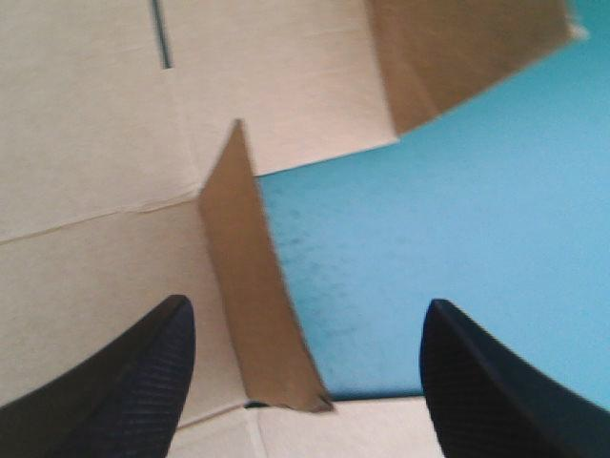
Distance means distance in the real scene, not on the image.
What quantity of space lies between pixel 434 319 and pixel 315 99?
16.0cm

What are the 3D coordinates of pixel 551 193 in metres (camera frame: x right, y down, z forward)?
(0.138, -0.008, 0.265)

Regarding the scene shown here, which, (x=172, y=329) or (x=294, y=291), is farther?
(x=294, y=291)

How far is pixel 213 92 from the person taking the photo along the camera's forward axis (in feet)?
0.773

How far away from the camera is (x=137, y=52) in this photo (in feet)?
0.755

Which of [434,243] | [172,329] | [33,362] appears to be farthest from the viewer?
[434,243]

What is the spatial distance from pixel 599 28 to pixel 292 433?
29.1 cm

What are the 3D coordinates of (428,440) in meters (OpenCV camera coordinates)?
(0.062, 0.117, 0.238)

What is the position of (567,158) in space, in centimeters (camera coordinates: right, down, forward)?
(14.9, -2.7, 26.8)

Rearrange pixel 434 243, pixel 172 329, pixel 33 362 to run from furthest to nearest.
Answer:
pixel 434 243 → pixel 33 362 → pixel 172 329

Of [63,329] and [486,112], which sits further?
[486,112]

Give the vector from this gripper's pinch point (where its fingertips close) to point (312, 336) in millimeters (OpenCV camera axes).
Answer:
(3, 31, 109)

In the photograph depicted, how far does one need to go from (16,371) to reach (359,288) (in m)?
0.158

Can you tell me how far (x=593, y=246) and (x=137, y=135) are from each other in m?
0.252

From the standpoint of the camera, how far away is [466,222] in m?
0.254

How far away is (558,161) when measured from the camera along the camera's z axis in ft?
0.877

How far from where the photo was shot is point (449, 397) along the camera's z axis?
0.102 m

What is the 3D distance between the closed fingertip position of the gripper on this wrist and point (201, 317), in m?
0.112

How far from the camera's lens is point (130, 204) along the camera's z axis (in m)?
0.221

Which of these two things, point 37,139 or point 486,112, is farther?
point 486,112

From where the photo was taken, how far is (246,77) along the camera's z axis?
24.0 cm

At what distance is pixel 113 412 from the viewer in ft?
0.244

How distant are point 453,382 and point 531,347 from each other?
18.3 cm

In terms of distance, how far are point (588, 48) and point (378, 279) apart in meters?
0.191

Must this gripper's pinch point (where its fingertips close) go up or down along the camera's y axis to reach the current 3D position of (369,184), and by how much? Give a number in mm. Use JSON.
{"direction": "up", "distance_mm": 44}

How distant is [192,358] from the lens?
119 mm

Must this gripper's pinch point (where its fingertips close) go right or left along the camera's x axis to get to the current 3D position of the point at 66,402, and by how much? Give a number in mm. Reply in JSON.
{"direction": "left", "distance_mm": 37}
